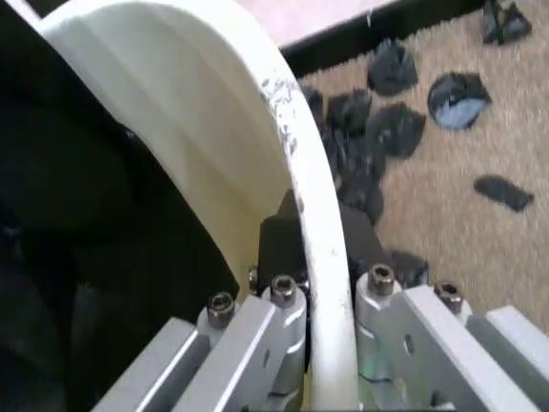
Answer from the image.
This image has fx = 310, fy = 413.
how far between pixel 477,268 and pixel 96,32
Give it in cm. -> 38.2 cm
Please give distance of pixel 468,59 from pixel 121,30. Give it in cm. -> 42.8 cm
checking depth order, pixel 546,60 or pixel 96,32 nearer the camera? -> pixel 96,32
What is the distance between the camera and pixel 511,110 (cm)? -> 37.5 cm
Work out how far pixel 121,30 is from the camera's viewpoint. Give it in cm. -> 16.2 cm
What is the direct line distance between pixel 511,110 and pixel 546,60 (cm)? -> 6.4 cm
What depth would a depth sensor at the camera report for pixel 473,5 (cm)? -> 42.3 cm
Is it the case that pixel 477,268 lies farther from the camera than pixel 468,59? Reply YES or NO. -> NO
